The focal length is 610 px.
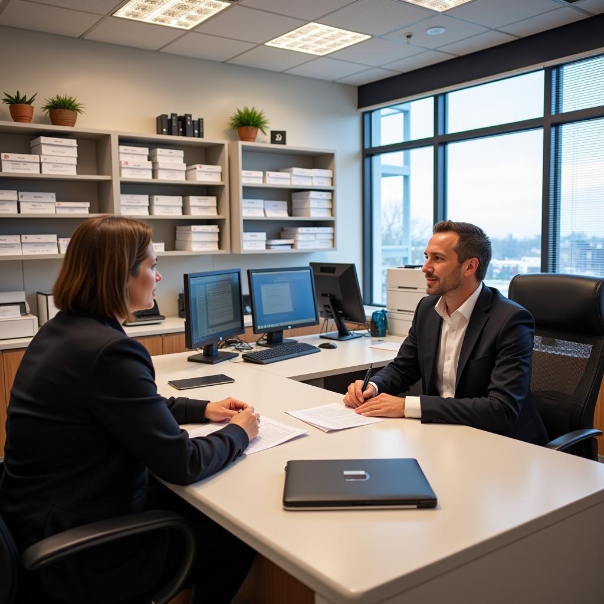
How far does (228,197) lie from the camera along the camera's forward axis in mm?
4691

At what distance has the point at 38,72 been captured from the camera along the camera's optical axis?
407cm

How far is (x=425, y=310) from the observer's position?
238cm

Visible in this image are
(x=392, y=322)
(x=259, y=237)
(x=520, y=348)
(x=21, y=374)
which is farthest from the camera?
(x=259, y=237)

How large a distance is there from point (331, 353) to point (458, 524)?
6.48 ft

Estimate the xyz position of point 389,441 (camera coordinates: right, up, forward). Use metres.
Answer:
(0.25, -0.40, 1.75)

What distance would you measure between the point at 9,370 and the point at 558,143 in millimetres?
3875

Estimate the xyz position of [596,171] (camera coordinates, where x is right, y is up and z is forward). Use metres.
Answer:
(1.97, 0.87, 4.06)

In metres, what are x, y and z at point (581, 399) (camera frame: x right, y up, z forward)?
(1.02, -0.35, 2.22)

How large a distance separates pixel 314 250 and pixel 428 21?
6.54 feet

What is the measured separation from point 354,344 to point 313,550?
236 centimetres

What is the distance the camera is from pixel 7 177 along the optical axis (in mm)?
3783

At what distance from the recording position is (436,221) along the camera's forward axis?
5.15 metres

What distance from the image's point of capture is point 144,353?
1416 millimetres

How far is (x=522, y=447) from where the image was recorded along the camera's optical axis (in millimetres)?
1689

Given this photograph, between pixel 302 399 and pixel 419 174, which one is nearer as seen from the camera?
pixel 302 399

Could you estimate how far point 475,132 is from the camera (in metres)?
4.76

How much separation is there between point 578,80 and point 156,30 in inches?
112

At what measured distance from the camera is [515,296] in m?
2.49

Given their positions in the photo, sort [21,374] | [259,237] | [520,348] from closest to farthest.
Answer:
[21,374] < [520,348] < [259,237]

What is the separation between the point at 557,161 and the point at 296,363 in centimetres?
259

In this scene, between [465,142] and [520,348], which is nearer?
[520,348]

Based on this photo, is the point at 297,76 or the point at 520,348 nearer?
the point at 520,348
